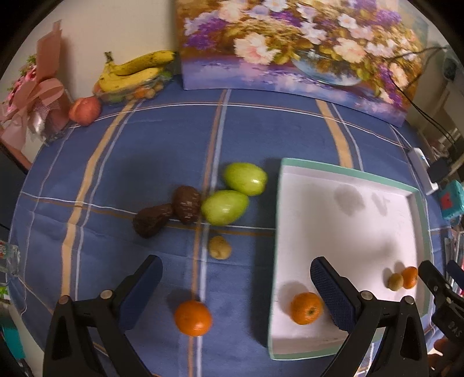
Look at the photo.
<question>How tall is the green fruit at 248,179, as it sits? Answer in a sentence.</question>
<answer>It's 3.0 centimeters tall.</answer>
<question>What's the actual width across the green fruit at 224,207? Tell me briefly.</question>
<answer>4.8 centimeters or so.</answer>
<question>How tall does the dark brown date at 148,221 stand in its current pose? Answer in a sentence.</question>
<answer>I'd say 2.4 centimeters.</answer>
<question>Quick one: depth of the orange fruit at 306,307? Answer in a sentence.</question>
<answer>I'd say 14.1 centimeters.</answer>
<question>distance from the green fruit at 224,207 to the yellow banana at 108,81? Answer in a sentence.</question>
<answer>I get 41.4 centimeters.</answer>
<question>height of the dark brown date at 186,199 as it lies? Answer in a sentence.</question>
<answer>I'd say 2.5 centimeters.</answer>
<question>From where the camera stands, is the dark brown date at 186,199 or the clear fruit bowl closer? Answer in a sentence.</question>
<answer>That's the dark brown date.</answer>
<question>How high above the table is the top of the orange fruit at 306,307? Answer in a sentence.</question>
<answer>It reaches 2.9 centimeters.</answer>
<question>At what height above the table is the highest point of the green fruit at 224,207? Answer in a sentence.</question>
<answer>It reaches 2.9 centimeters.</answer>
